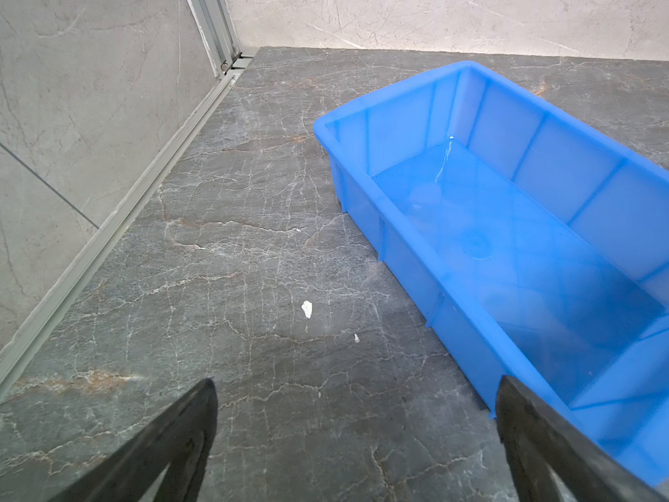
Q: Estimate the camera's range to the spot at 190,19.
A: Roughly 37.3 cm.
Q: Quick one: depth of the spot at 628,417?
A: Roughly 9.0 cm.
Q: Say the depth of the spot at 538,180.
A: Roughly 18.1 cm.
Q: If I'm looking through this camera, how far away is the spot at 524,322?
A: Roughly 15.1 cm.
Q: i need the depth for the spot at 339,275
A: Roughly 18.3 cm.
